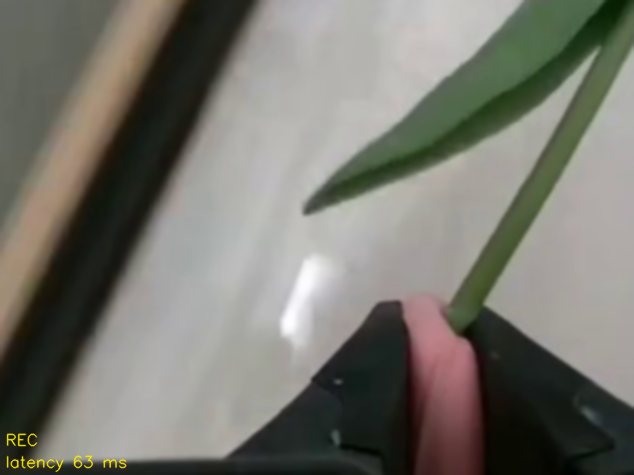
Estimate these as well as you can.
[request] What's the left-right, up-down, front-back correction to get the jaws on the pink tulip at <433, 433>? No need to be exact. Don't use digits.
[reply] Left zero centimetres, down zero centimetres, back three centimetres.
